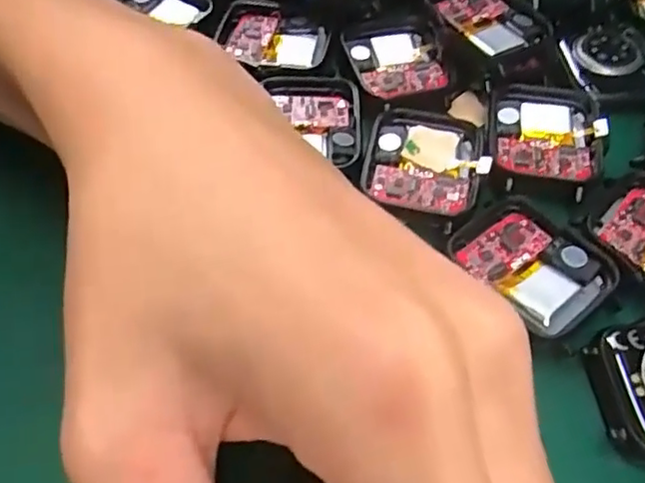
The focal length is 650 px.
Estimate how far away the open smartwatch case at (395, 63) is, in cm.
24.0
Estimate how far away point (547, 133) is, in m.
0.21
